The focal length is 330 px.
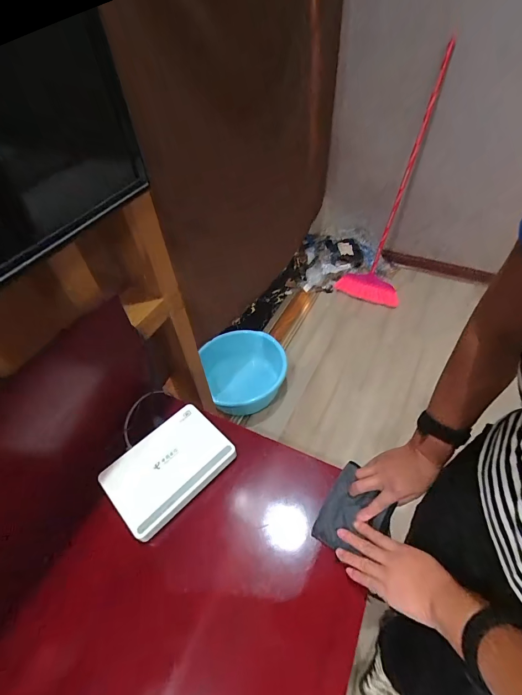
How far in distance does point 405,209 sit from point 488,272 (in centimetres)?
58.8

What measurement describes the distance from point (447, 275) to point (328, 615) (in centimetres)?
175.7

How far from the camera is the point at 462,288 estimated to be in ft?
5.481

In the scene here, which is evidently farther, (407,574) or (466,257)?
(466,257)

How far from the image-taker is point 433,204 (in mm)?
1544

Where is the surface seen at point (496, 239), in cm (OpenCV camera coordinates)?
(120.7, -55.3, 167.2)

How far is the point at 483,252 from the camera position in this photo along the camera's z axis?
1706 millimetres

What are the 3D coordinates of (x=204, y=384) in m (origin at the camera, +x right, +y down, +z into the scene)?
(-0.179, 0.116, 1.032)

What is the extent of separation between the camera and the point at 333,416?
134.5cm

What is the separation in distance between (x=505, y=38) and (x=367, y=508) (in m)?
1.699

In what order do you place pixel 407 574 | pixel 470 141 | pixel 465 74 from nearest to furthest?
pixel 407 574 < pixel 465 74 < pixel 470 141

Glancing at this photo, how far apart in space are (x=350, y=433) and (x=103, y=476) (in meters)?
0.978

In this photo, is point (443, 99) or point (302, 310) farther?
point (302, 310)

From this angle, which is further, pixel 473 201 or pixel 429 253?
pixel 429 253

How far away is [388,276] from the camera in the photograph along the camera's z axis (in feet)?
6.003

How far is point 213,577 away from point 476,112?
5.933ft

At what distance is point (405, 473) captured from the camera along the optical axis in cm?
48.8

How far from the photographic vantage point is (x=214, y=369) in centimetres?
144.9

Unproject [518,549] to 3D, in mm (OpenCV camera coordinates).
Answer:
(232, 183, 295)

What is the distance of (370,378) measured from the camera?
55.89 inches

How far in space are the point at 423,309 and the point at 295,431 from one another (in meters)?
0.909

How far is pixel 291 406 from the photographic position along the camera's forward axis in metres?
1.364

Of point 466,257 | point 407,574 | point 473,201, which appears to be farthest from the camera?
point 466,257
